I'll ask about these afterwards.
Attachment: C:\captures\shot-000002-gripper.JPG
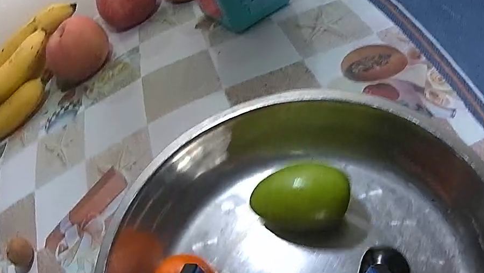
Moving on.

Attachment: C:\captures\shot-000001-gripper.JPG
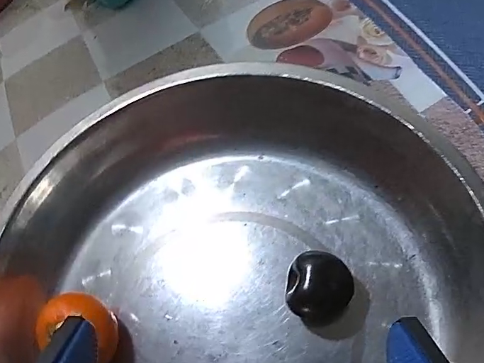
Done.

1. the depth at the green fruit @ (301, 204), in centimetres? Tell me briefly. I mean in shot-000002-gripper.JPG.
Maybe 16.7 cm.
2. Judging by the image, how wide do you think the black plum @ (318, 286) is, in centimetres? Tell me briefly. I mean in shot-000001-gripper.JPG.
Somewhere near 2.9 cm.
